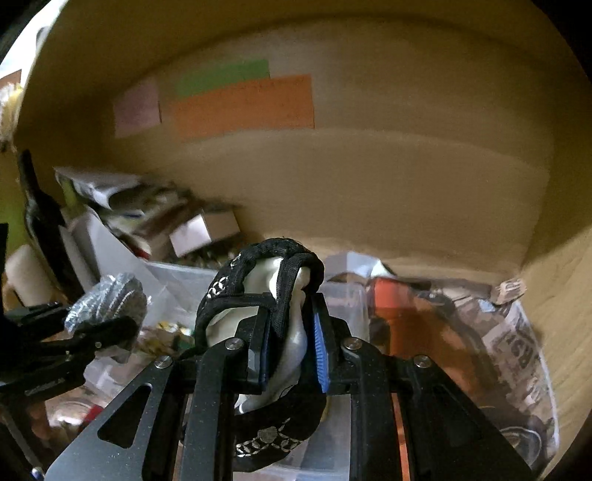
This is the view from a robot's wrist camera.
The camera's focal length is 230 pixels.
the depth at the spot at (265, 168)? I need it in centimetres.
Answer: 27 centimetres from the camera.
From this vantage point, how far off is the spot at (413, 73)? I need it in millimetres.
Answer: Somewhere near 153 millimetres.
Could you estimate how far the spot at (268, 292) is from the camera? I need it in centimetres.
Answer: 11 centimetres from the camera.
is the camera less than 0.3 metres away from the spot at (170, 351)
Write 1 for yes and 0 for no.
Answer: 1
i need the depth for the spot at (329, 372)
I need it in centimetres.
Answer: That's 7 centimetres.
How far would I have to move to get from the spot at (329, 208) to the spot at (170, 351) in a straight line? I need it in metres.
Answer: Somewhere around 0.23 metres.
